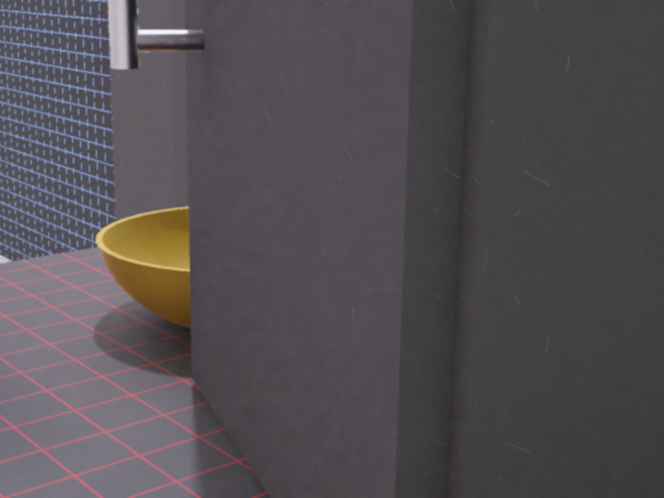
How far away does the spot at pixel x=23, y=63 sit from the point where this was shot?
Answer:
261.7 cm
depth of the spot at pixel x=634, y=108
Answer:
24.3 cm
The spot at pixel x=634, y=108 and the spot at pixel x=281, y=361: distance?
Answer:
14.6 cm
What is the distance between the camera and the spot at pixel x=115, y=446?
Answer:
40.4 cm
Tell me how far it is between the spot at pixel x=23, y=63 and the spot at pixel x=112, y=378.
Answer:
231.1 cm
Say the depth of the spot at pixel x=646, y=323.
Answer:
26.0 cm
